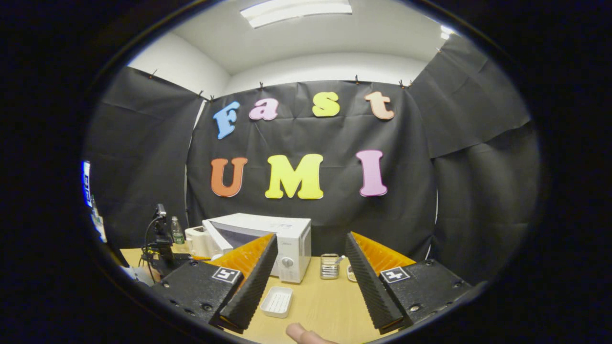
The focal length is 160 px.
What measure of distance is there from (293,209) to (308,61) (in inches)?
67.87

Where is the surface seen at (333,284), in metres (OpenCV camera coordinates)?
(0.100, 0.479, 0.448)

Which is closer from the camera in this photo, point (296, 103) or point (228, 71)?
point (296, 103)

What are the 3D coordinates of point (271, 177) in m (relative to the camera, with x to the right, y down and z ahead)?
(-0.224, 0.018, 0.936)

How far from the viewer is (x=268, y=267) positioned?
104 millimetres

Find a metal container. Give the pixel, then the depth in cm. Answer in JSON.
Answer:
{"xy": [329, 265], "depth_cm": 55.7}

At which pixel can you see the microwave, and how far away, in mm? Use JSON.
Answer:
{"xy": [287, 239], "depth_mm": 448}

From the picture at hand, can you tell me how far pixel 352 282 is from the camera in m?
0.448

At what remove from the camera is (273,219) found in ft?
2.348

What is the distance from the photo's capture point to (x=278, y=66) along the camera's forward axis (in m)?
1.363

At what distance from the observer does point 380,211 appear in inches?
31.01

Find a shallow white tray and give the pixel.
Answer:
[278, 301]

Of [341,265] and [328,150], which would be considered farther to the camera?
[328,150]

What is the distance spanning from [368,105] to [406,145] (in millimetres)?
406

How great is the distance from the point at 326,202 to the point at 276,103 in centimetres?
88.2

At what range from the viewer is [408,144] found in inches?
31.72

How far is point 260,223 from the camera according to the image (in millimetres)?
599

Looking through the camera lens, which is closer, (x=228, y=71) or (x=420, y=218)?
(x=420, y=218)

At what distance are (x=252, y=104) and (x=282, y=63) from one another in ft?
3.149

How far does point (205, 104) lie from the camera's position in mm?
1060
